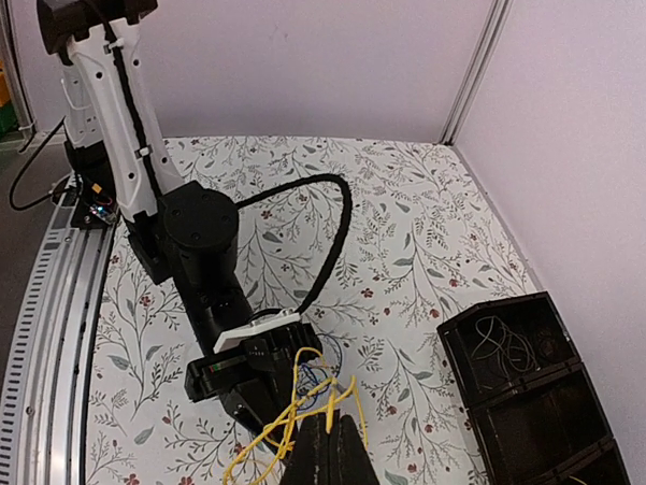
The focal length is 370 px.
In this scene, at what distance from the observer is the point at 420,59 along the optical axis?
2.366 ft

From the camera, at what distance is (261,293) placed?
19.46 inches

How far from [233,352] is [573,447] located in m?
0.487

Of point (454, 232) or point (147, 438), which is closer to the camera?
point (147, 438)

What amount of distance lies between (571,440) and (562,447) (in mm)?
17

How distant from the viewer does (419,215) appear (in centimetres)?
65.3

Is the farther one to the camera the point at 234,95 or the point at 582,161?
the point at 234,95

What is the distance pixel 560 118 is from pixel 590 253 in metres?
0.241

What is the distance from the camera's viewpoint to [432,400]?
1.400 ft

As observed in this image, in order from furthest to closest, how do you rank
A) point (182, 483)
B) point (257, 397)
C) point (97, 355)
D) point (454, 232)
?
1. point (454, 232)
2. point (97, 355)
3. point (182, 483)
4. point (257, 397)

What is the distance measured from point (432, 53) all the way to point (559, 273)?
1.729 feet

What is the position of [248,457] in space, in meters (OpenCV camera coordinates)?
(-0.081, 0.236, 0.350)

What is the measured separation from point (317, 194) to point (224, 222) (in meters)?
0.394

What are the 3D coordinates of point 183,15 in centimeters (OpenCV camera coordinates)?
(-26.3, -42.7, 56.6)

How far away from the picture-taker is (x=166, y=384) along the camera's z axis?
387 millimetres

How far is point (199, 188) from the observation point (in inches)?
10.79

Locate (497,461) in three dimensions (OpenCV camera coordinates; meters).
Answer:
(0.202, 0.255, 0.340)

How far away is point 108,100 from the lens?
0.251m

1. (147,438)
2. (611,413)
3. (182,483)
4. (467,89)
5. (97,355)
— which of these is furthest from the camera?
(467,89)

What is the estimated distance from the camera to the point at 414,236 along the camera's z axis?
61.4 cm

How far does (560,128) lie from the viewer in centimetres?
53.4

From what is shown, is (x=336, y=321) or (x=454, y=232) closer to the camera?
(x=336, y=321)

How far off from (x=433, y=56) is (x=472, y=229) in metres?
0.394
